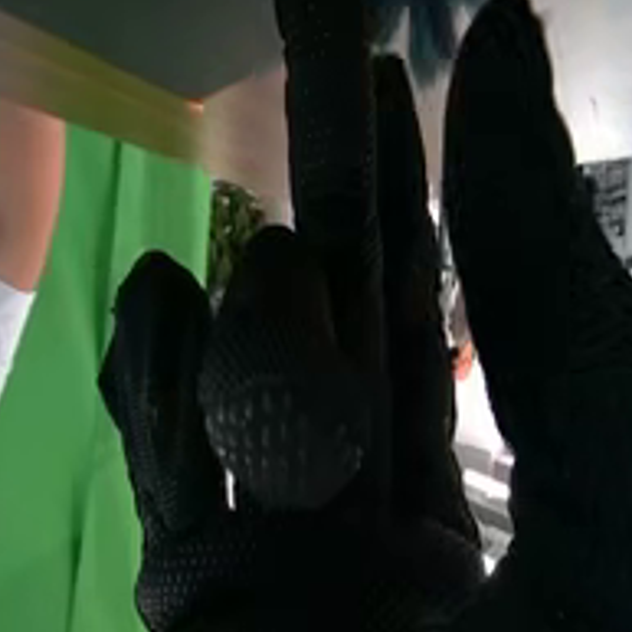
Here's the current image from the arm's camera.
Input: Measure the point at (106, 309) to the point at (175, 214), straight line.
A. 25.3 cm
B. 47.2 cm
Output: A.
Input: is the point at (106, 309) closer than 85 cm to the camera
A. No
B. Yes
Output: A.
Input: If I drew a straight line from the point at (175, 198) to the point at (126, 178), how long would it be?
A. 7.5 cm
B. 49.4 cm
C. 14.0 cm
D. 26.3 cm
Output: C.
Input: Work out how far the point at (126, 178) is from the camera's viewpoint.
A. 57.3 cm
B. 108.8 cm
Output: B.
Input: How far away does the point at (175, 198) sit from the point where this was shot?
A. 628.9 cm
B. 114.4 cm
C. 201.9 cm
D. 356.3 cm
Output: B.
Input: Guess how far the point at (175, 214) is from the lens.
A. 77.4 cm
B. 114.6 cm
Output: B.
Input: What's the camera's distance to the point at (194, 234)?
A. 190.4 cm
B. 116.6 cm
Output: B.
